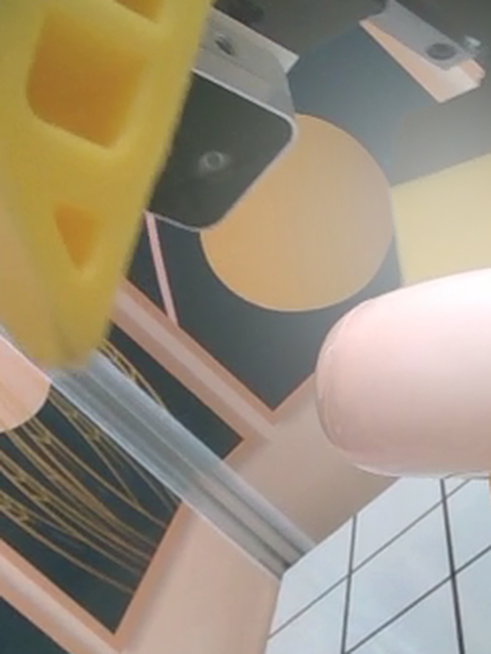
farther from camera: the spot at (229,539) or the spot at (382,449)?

the spot at (229,539)

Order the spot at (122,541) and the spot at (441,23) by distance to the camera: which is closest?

the spot at (441,23)

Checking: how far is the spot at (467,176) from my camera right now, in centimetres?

~14.7 centimetres

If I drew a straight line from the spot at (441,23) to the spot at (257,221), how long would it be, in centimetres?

~58.8 centimetres

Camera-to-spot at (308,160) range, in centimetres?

~71.7 centimetres

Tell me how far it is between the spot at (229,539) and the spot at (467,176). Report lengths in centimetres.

~69.4 centimetres

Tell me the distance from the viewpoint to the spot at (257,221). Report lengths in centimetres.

~74.1 centimetres

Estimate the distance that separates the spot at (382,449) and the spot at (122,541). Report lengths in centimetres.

~63.5 centimetres

